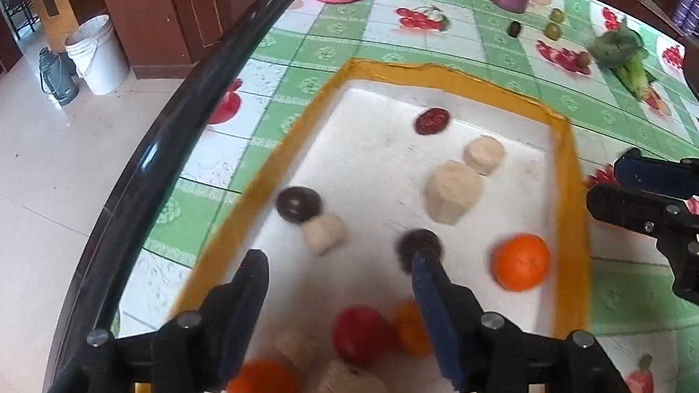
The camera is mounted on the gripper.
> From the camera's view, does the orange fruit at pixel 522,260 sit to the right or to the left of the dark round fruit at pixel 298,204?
right
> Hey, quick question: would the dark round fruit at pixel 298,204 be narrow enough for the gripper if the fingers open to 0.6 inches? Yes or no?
No.
